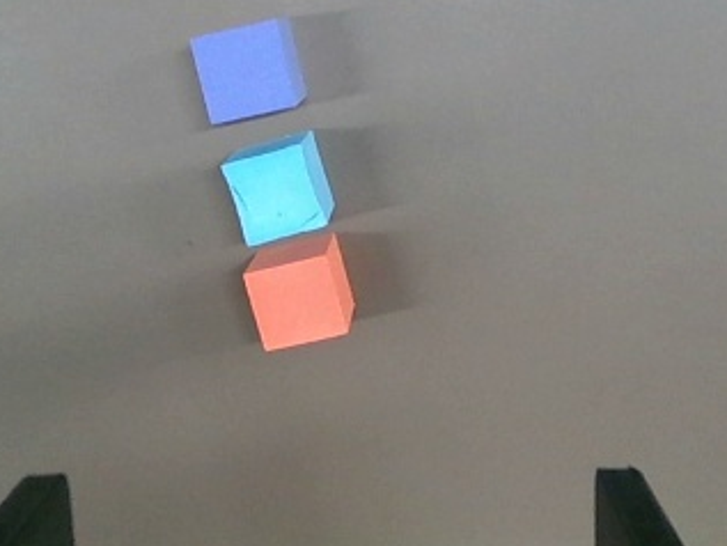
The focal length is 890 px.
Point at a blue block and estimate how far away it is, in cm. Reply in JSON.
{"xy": [278, 180], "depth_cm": 60.9}
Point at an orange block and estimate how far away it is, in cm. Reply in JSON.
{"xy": [299, 285], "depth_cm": 62.6}
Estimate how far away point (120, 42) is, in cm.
65.4
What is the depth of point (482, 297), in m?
0.683
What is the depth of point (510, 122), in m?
0.655
